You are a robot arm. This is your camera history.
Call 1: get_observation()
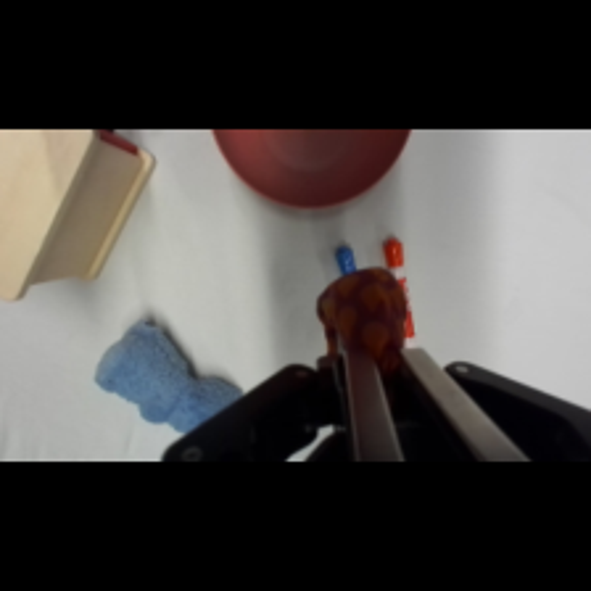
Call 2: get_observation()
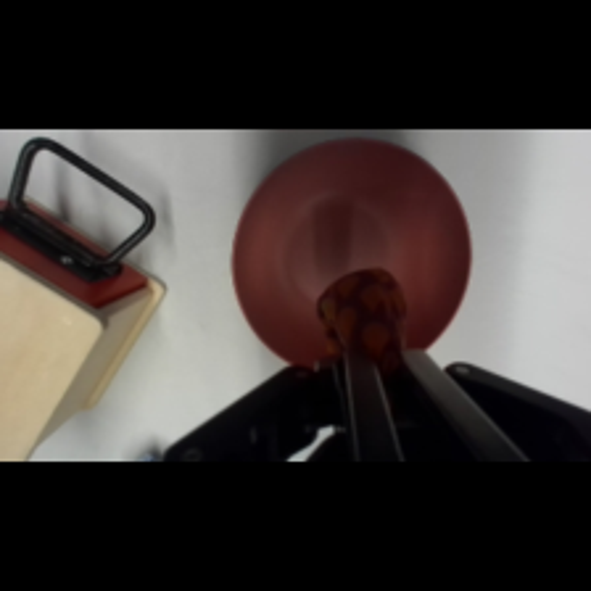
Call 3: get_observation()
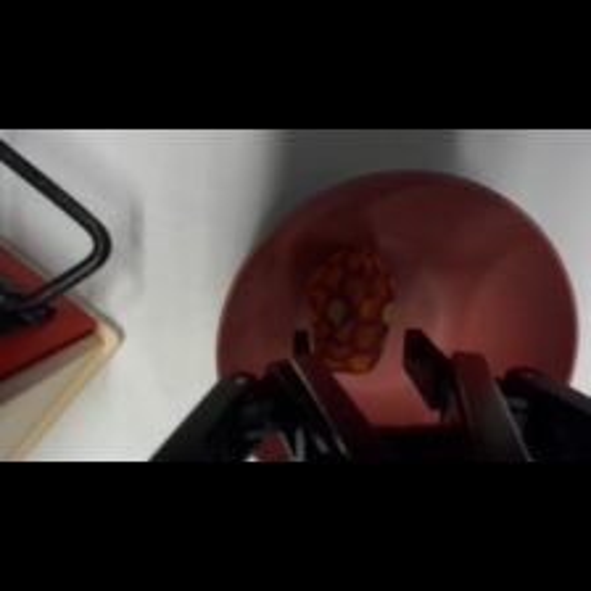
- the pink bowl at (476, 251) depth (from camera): 18 cm
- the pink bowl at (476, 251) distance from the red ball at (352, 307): 9 cm
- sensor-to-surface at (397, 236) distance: 19 cm
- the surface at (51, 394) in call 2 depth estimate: 20 cm
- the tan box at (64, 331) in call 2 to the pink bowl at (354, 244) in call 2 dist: 23 cm
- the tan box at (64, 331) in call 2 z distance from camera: 19 cm
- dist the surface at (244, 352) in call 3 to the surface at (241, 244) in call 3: 7 cm
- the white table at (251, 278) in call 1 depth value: 35 cm
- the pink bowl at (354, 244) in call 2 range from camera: 29 cm
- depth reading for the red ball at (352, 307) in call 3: 15 cm
